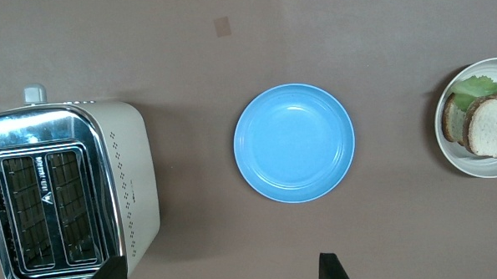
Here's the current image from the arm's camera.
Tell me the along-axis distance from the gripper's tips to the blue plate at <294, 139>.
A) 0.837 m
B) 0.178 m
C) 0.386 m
C
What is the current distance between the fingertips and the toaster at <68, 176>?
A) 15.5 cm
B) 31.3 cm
B
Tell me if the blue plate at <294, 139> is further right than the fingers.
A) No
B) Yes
B
